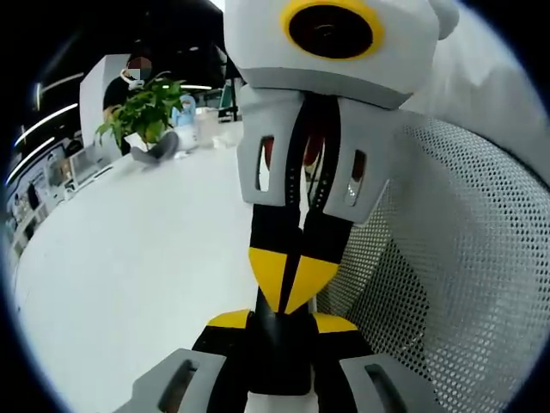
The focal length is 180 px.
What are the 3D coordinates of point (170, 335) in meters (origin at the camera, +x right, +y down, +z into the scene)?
(-0.090, 0.089, 0.101)

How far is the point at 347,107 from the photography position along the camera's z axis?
6.4 cm

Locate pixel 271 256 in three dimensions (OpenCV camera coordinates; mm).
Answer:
(-6, 16, 84)

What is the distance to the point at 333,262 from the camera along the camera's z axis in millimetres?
82

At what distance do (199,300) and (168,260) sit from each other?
67 millimetres

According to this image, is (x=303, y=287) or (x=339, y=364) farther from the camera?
(x=303, y=287)

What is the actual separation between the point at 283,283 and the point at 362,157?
7.1 cm

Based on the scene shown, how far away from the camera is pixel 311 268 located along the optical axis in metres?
0.083

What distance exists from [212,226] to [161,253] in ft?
0.234

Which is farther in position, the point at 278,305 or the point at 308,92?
the point at 278,305

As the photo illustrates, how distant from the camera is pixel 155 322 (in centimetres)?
10.7

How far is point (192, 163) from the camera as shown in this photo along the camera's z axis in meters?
0.413

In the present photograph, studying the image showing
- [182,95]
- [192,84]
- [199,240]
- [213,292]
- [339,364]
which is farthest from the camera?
[192,84]

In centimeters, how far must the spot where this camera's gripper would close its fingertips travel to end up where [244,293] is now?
3.6

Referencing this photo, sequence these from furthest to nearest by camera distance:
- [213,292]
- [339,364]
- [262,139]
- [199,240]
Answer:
[199,240]
[213,292]
[262,139]
[339,364]

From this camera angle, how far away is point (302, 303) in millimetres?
89

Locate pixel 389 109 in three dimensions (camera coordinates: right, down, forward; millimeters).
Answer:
(47, -51, 60)

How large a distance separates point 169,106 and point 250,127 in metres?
0.600

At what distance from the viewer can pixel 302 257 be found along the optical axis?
0.082m

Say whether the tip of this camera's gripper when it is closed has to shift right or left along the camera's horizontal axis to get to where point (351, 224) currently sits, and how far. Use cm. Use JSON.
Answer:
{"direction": "right", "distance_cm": 3.2}

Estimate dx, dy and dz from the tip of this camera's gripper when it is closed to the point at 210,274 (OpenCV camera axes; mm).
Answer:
(-66, -3, 30)

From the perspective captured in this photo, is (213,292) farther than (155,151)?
No

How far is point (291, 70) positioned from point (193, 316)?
16.5 centimetres

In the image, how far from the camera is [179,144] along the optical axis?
48.5cm

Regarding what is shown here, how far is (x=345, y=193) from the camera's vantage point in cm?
7.4

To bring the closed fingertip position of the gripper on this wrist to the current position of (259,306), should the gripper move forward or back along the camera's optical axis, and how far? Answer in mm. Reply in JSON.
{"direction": "back", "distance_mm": 27}

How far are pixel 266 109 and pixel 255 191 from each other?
38 millimetres
